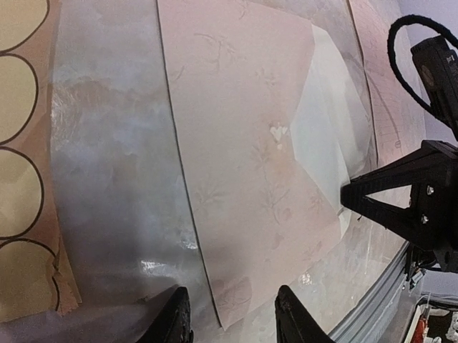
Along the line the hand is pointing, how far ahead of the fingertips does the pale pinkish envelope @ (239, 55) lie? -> 65 mm.
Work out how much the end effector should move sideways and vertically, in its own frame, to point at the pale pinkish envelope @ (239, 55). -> 4 mm to the right / 88 mm up.
